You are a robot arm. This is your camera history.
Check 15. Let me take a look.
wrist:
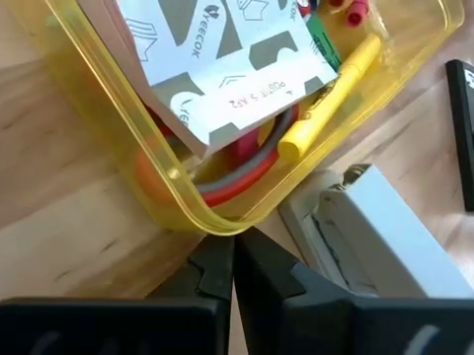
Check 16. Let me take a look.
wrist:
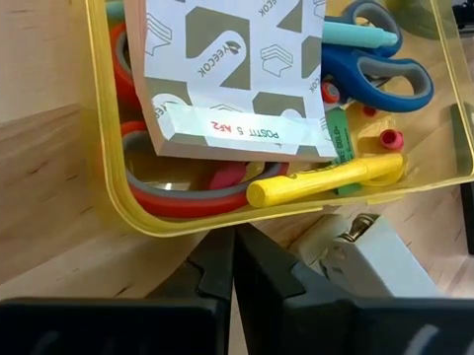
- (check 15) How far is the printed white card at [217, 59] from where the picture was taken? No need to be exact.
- Roughly 10 centimeters.
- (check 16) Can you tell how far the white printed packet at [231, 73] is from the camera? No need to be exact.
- Roughly 11 centimeters.
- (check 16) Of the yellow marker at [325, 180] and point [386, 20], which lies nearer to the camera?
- The yellow marker at [325, 180].
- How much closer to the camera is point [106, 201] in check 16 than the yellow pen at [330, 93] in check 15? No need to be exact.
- 3 centimeters.
